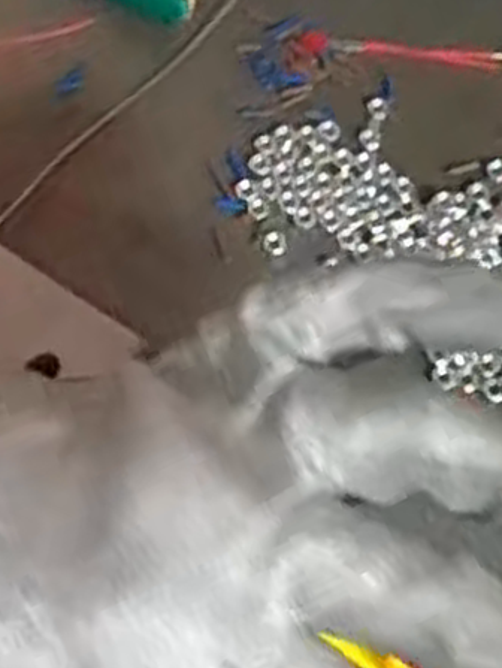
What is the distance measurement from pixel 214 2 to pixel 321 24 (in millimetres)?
36

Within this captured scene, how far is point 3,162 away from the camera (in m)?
0.348

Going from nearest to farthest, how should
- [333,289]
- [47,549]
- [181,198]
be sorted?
[47,549] → [333,289] → [181,198]

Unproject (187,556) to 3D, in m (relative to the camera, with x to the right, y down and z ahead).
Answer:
(-0.010, 0.035, 0.181)

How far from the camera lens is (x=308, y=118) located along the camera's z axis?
0.367 m

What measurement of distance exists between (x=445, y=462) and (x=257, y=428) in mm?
32

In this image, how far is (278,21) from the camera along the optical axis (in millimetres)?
379

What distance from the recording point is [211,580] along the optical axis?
182 mm

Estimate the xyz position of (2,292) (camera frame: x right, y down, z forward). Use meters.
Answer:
(-0.070, -0.012, 0.320)

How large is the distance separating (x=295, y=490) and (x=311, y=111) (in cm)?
20.0

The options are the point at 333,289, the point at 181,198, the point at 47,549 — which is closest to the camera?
the point at 47,549

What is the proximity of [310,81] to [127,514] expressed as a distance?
0.734 ft

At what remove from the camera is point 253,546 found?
0.187 m

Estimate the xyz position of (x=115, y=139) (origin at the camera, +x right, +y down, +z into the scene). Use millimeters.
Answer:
(-42, -61, 356)

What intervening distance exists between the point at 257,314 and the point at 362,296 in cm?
1.9

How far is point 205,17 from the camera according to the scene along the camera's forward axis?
0.374 meters

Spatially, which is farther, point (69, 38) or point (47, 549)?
point (69, 38)

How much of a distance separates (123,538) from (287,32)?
9.41 inches

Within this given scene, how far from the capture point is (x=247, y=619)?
18.6cm

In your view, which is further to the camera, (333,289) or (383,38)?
(383,38)

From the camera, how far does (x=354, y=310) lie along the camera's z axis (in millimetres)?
213

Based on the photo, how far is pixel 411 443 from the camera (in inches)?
7.87
